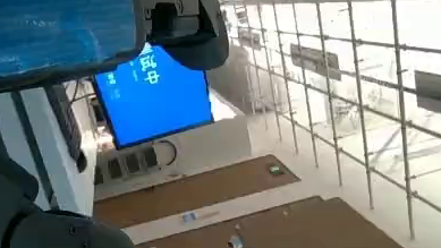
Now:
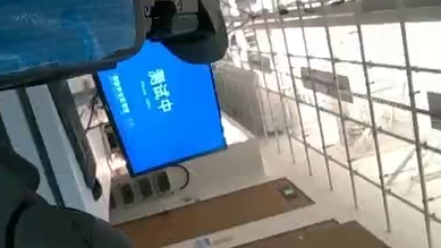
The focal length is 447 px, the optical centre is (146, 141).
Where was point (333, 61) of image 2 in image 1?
[323, 38]
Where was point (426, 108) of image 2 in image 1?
[413, 86]
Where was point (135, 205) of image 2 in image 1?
[121, 180]
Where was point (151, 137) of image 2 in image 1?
[137, 110]
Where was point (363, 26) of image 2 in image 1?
[354, 3]
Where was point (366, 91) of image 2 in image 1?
[355, 69]
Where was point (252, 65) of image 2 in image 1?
[242, 41]
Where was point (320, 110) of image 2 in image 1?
[308, 87]
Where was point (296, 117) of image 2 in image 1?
[284, 94]
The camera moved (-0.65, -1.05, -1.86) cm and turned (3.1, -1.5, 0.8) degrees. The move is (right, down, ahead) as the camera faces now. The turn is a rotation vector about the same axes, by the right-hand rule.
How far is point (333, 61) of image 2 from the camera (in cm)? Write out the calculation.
Same point in image 1: (323, 38)
Lens distortion: small
Corrected for the turn = (323, 38) rotated by (-3.1, 1.5, -0.8) degrees = (333, 60)
Parallax in y = 60 - 61 = -1 px, too small to triangulate
Estimated depth ~ 404.7 cm
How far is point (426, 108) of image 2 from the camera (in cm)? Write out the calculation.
Same point in image 1: (413, 86)
Lens distortion: small
Corrected for the turn = (413, 86) rotated by (-3.1, 1.5, -0.8) degrees = (427, 106)
Parallax in y = 106 - 108 = -2 px, too small to triangulate
Estimated depth ~ 317.9 cm
